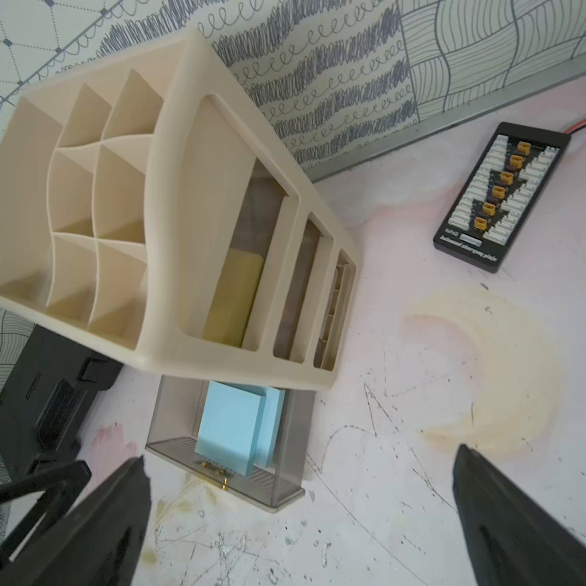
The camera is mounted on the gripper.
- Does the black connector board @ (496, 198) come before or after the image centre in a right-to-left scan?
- before
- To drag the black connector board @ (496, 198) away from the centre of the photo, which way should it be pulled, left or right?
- right
